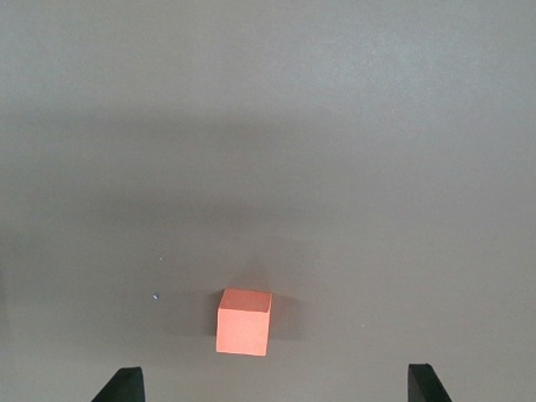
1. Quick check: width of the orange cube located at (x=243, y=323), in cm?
About 6.5 cm.
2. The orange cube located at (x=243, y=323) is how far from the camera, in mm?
About 545 mm.
